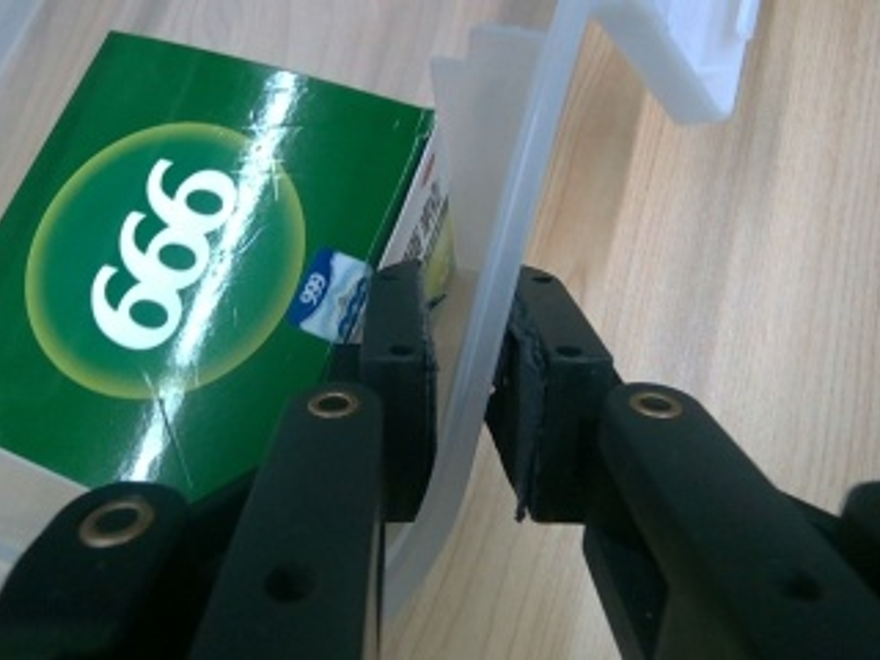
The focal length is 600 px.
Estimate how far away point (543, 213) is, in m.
0.188
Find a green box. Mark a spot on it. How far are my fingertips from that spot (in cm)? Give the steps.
Where the fingertips would meet: at (475, 364), depth ≈ 11.2 cm
Green box: at (160, 301), depth ≈ 10.4 cm
Ahead = object depth - fingertip depth = 10.4 - 11.2 = -0.8 cm
Right of the fingertips ≈ -5.6 cm
Down from the fingertips ≈ -1.1 cm
Distance = √(ahead² + right² + down²) = √((-0.8)² + (-5.6)² + (-1.1)²) = 5.8 cm
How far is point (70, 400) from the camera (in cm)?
10.1
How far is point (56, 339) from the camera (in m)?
0.104
